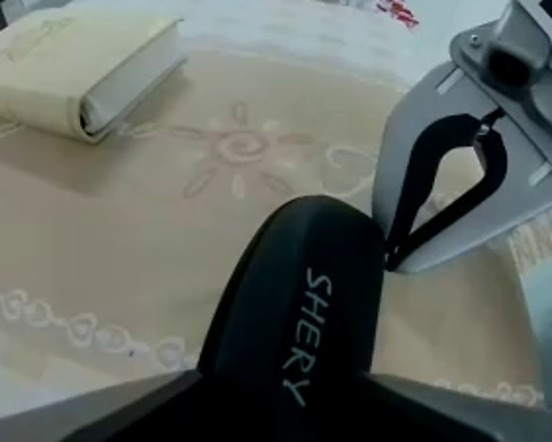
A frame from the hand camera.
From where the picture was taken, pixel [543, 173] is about 11 centimetres away.
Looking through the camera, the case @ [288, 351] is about 9 centimetres away.
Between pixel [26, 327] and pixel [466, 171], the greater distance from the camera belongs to pixel [466, 171].
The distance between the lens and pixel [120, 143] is 21 centimetres.
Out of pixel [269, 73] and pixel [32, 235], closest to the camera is pixel [32, 235].
